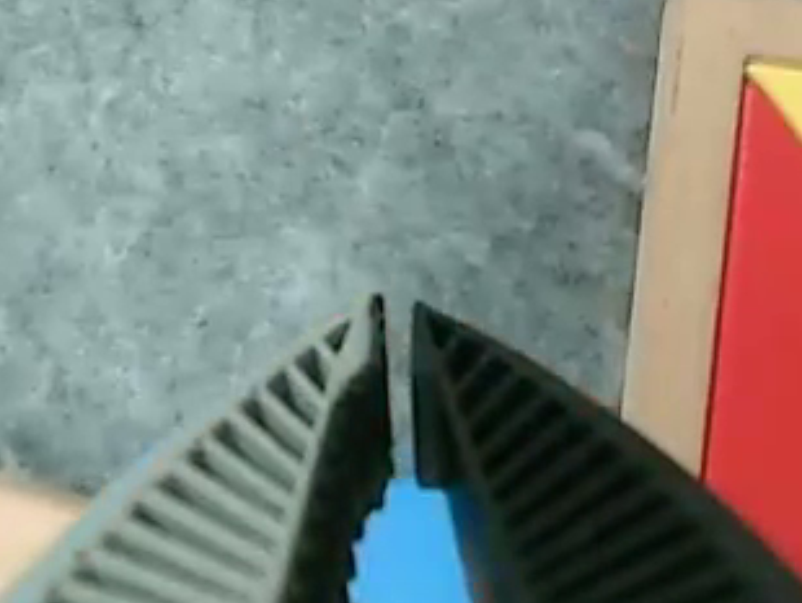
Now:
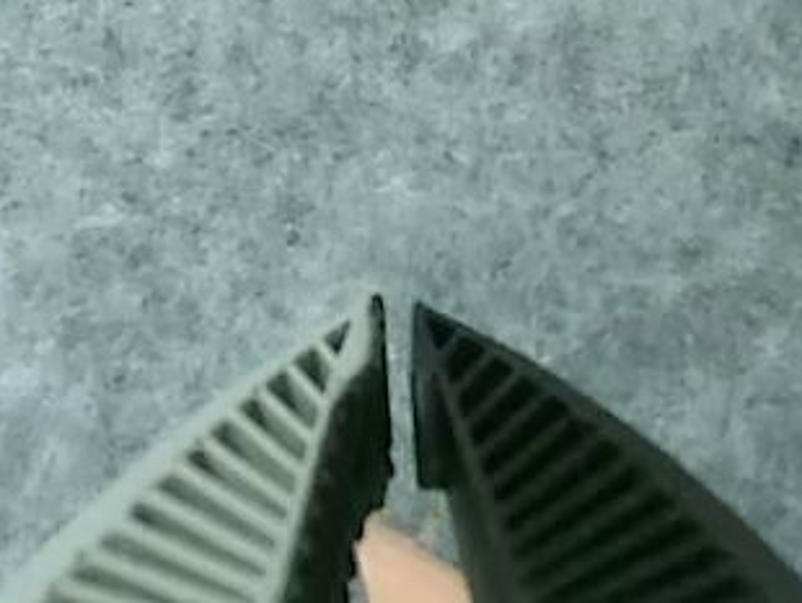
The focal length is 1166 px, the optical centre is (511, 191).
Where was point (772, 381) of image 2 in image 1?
[375, 219]
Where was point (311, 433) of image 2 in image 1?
on the gripper
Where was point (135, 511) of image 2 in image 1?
on the gripper
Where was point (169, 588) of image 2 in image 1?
on the gripper
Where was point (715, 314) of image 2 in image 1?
[297, 163]
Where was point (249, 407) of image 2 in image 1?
on the gripper
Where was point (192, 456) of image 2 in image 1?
on the gripper
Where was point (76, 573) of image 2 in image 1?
on the gripper
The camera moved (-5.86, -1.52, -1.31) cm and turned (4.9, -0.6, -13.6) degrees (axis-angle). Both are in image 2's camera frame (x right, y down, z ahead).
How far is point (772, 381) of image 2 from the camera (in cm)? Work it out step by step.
Match in image 1: (375, 219)
Lens distortion: small
Without the rotation = (375, 219) rotated by (-4.9, 0.6, 13.6) degrees = (372, 287)
Disparity in x = 372 − 772 = -400 px
Pixels from centre = 372 − 511 = -139 px
Depth = (focal length × move right − pixels from centre × move ahead) / disparity = (1166 × (-5.86) − (-139) × (-1.31)) / (-400) = (-6832.76 − 182.09) / (-400) = -7014.85 / (-400) = 17.5 cm
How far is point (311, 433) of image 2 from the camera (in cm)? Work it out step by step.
Match in image 1: it moves with the camera, so can't triangulate
Depth by eye ≈ 10.7 cm
